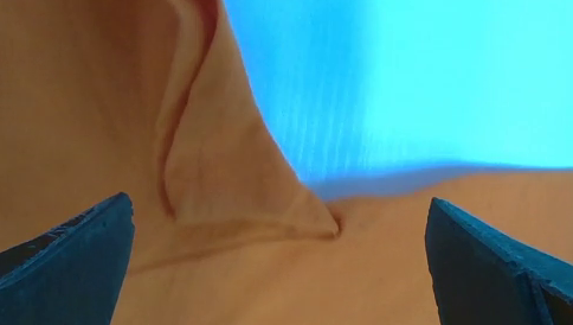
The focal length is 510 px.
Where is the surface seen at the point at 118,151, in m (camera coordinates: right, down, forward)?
(-0.058, -0.004, 0.176)

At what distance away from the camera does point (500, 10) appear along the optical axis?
0.792ft

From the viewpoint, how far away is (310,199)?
0.711 ft

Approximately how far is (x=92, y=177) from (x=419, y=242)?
0.157 m

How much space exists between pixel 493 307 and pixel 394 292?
0.504 feet

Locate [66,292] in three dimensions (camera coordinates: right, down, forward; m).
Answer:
(-0.044, 0.026, 0.103)

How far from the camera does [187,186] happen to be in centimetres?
19.1

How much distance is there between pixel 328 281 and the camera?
0.232 metres

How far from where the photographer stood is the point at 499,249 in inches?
4.13

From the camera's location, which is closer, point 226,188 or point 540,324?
point 540,324

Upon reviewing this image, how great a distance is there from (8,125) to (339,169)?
127mm

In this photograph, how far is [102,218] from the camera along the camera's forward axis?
0.124 meters

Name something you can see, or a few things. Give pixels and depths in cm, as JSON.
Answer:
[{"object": "sleeve", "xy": [221, 132], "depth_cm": 19.1}]

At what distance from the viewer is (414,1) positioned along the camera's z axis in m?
0.218

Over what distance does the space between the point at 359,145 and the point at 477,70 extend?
7.3 cm

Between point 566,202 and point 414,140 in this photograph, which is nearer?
point 414,140

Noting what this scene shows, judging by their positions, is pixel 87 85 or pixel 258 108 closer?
pixel 87 85

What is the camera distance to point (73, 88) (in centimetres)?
16.5
